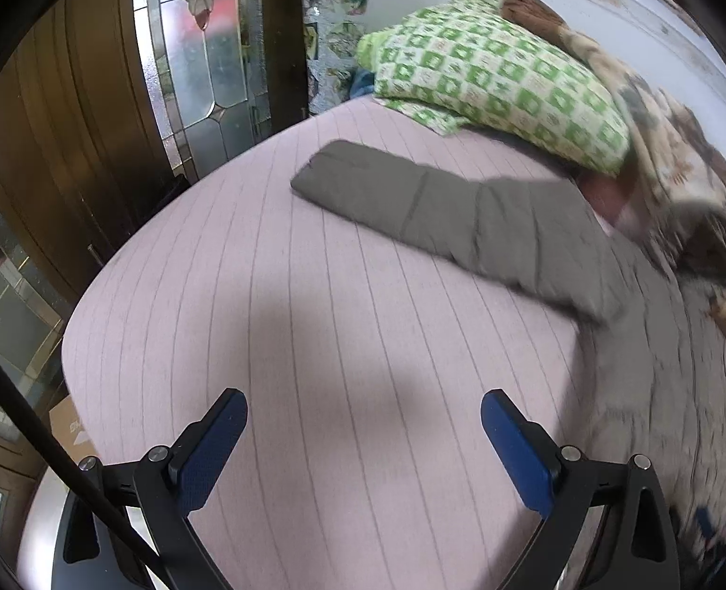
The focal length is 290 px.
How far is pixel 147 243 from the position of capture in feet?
0.939

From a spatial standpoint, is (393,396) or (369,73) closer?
(393,396)

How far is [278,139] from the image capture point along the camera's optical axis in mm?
441

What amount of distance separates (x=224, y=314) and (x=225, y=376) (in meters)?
0.057

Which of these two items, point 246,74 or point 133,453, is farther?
point 246,74

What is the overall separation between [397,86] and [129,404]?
0.635m

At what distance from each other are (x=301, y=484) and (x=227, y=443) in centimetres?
10.1

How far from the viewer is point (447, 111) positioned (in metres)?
0.470

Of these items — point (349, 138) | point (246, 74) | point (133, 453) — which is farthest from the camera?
point (246, 74)

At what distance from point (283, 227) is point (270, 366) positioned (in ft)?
0.515

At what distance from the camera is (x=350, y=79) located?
68.0 cm

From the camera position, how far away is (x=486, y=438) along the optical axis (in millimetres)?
182

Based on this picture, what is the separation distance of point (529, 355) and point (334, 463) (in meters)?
0.186

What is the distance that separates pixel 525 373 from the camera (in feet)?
0.707

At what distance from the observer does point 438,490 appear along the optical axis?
0.159 m

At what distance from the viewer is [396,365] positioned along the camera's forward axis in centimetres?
21.4

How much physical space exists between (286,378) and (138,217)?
63.3 centimetres

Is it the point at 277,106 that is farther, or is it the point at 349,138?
the point at 277,106

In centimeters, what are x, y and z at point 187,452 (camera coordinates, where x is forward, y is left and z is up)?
(6.4, 5.1, -4.4)

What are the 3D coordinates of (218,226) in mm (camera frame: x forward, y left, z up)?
(300, 166, 81)

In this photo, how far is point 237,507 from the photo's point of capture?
14.4 centimetres

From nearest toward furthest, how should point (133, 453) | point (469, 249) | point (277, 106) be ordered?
1. point (133, 453)
2. point (469, 249)
3. point (277, 106)

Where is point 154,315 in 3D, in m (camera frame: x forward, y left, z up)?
(0.226, 0.199, -0.017)
